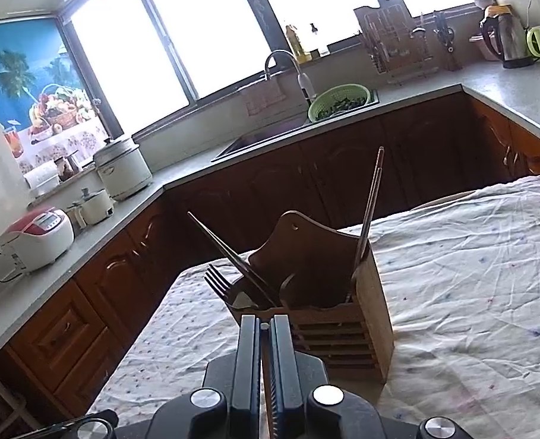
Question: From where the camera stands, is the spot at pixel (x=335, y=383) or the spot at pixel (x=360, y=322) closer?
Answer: spot at pixel (x=360, y=322)

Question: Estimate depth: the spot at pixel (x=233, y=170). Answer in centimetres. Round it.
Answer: 159

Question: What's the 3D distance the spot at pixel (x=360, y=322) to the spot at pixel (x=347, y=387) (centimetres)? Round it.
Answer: 10

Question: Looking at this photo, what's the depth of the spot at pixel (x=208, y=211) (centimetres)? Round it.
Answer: 172

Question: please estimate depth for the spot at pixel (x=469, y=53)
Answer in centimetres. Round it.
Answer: 144

